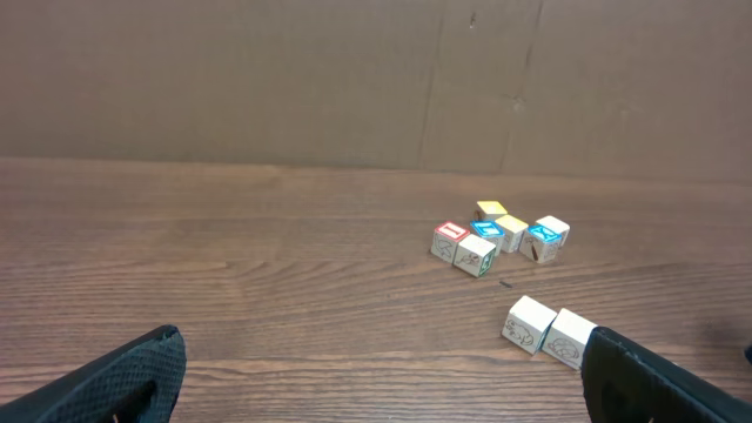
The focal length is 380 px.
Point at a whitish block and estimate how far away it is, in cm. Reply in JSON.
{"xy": [531, 316], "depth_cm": 31.4}
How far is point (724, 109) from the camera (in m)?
0.645
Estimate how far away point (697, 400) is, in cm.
6.0
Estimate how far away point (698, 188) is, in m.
0.675
